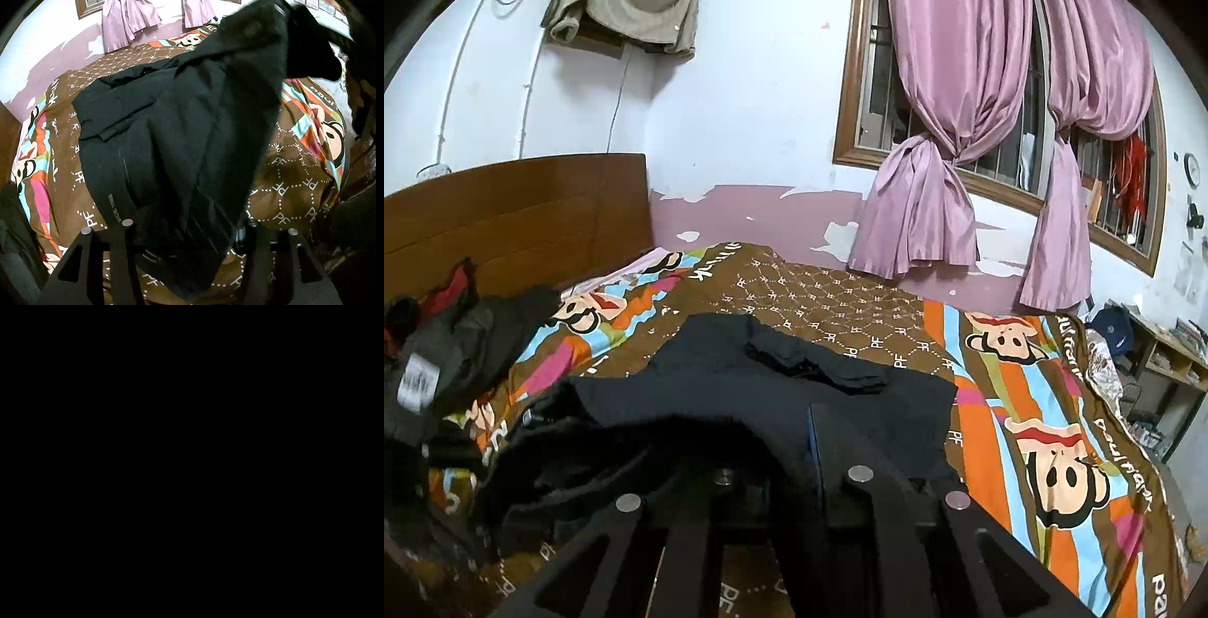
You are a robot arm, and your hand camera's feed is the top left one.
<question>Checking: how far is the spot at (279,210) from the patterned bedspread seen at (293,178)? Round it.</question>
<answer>Approximately 8 cm</answer>
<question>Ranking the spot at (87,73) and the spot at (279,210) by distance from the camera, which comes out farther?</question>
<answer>The spot at (87,73)</answer>
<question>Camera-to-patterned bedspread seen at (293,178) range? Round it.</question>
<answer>Approximately 26 cm</answer>
